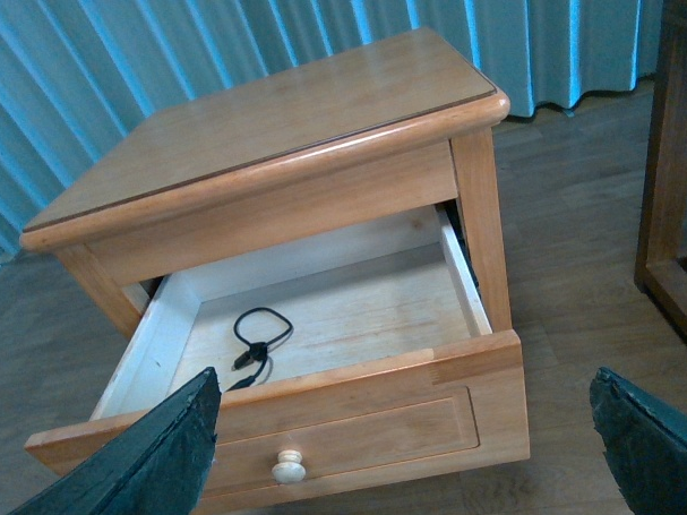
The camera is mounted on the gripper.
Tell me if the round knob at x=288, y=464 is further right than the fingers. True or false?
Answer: false
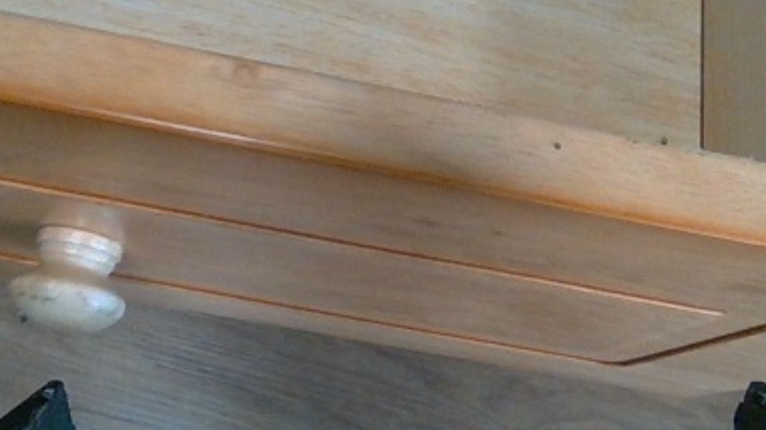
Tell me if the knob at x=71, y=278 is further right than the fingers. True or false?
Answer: false
